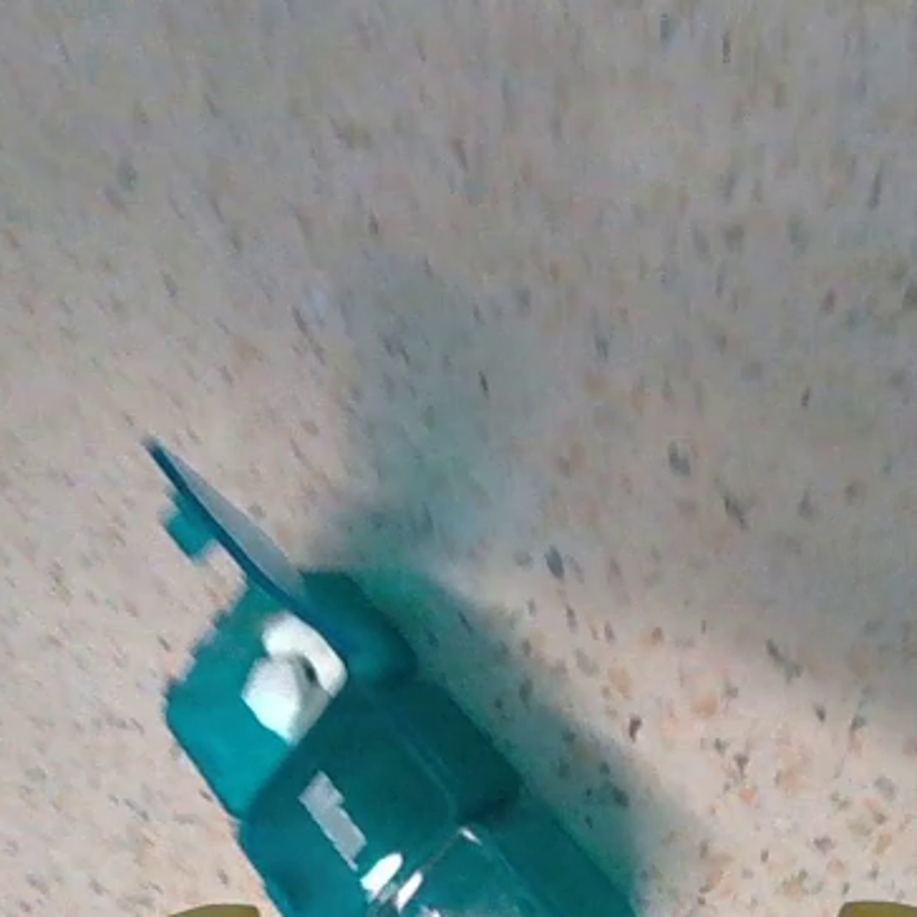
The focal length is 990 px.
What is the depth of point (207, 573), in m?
0.202
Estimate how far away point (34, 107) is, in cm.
23.1
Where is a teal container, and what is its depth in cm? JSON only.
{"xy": [391, 817], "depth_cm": 15.1}
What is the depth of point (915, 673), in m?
0.137
